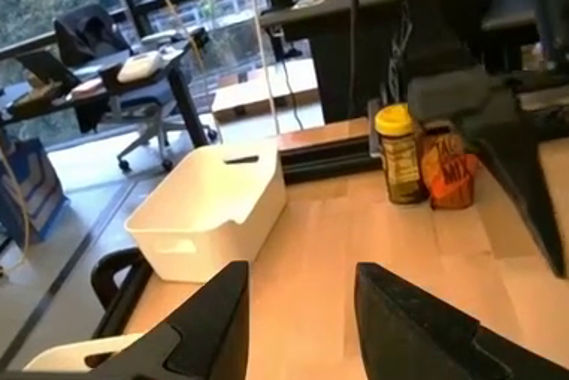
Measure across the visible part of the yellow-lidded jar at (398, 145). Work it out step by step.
True size ≈ 11.0 cm
Opposite edges: (391, 107), (409, 202)
Apparent size = √((409 − 391)² + (202 − 107)²) = 97 px
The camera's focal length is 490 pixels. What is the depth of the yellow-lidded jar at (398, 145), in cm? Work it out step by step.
Depth = focal length × true size ÷ apparent size = 490 × 11.0 ÷ 97 = 55.6 cm
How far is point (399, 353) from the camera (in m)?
0.08
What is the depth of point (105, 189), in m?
3.07
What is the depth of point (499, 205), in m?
0.51
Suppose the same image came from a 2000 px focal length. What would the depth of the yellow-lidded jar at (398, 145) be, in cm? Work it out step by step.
Depth = focal length × true size ÷ apparent size = 2000 × 11.0 ÷ 97 = 226.8 cm
